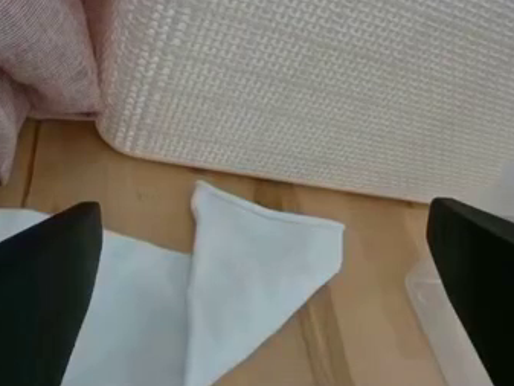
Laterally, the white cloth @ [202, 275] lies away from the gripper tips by 0.022 m left.
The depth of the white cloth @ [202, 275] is 0.199 m.
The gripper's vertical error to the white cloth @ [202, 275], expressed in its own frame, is 0.064 m down.
